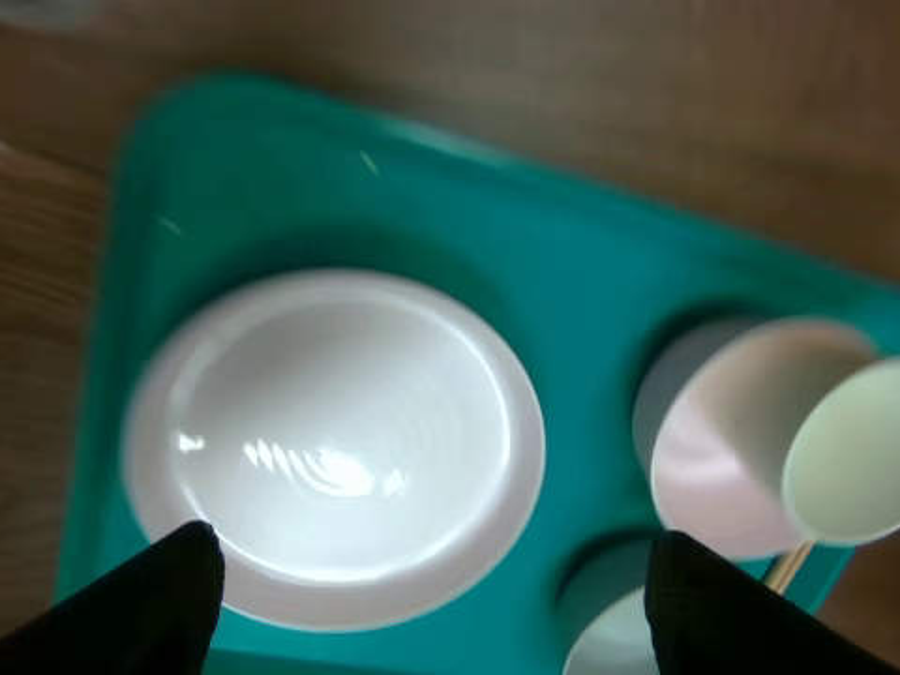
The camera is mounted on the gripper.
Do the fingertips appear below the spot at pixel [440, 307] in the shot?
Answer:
Yes.
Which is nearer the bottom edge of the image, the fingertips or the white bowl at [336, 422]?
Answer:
The fingertips are closer to the bottom edge than the white bowl at [336, 422].
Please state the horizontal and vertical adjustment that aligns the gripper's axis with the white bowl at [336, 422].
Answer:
Aligning the claw with the white bowl at [336, 422] in the gripper's frame takes 2 in left and 3 in down.
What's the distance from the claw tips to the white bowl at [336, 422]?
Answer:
The distance from the fingertips to the white bowl at [336, 422] is 8 in.
